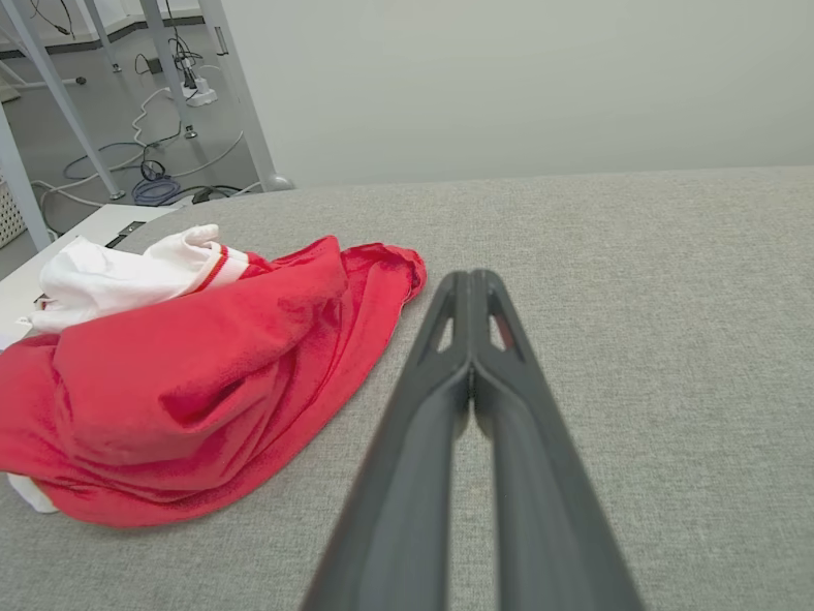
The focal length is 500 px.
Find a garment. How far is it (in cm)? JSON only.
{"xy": [149, 407], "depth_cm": 18.2}
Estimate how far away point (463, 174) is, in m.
0.73
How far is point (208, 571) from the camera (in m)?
0.21
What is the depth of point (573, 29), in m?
0.59
